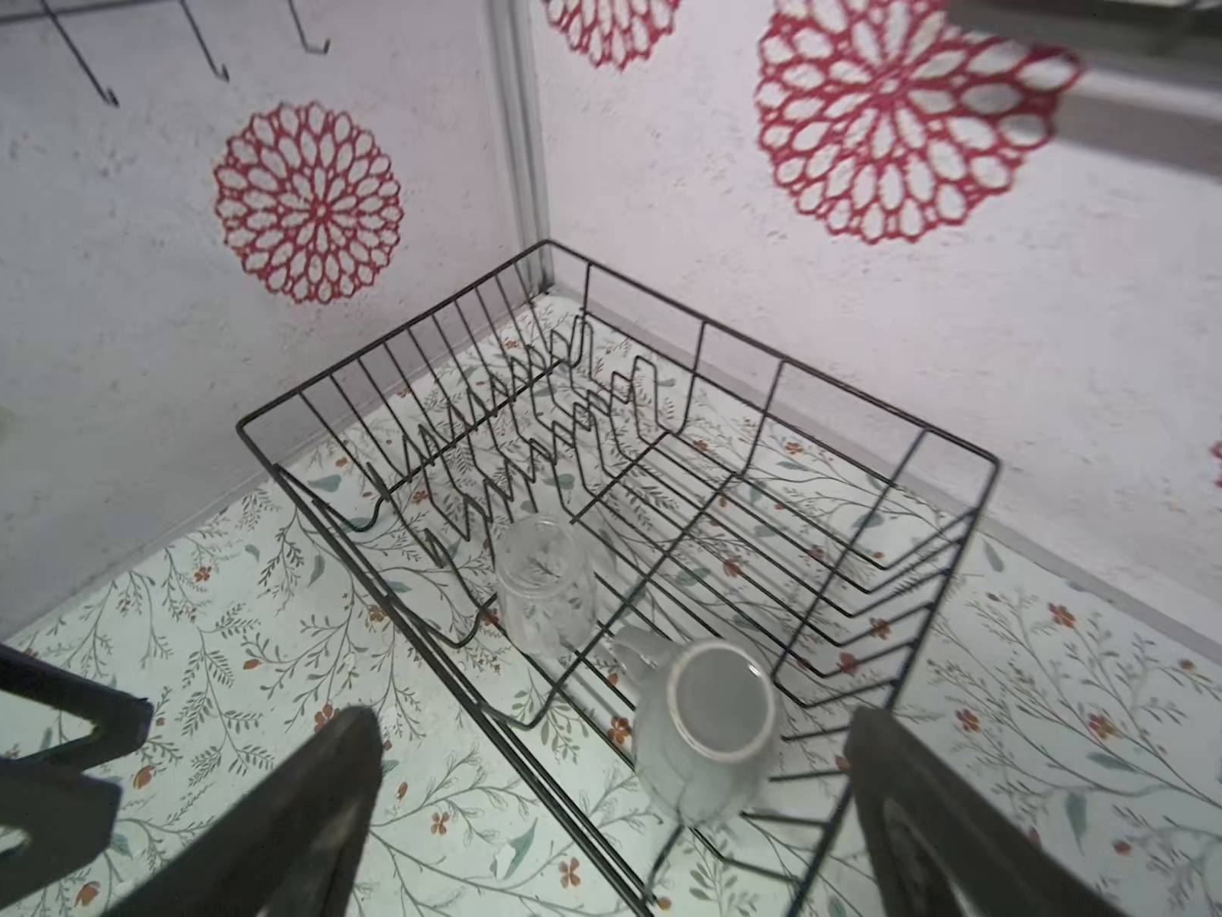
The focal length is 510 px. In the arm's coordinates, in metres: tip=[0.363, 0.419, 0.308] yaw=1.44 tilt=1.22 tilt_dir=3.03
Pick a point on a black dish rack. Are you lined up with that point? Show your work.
Black dish rack: pixel (740, 482)
Spot straight below the gripper: (634, 891)
Error right in the picture ≈ 0.111 m
Error up in the picture ≈ 0.281 m
Picture right, in the arm's axes = (cos(yaw), sin(yaw)) = (cos(1.44), sin(1.44)) = (0.130, 0.991)
Picture up, in the arm's axes = (-sin(yaw), cos(yaw)) = (-0.991, 0.130)
Move = error right × picture right + error up × picture up = 0.111 × (0.130, 0.991) + 0.281 × (-0.991, 0.130) = (-0.264, 0.147) m
Goal = tip + move = (0.363, 0.419) + (-0.264, 0.147) = (0.099, 0.566) m
Distance to move = √((-0.264)² + 0.147²) = 0.302 m
Lined up (within 0.02 m)? 0.302 ≥ 0.02, so no
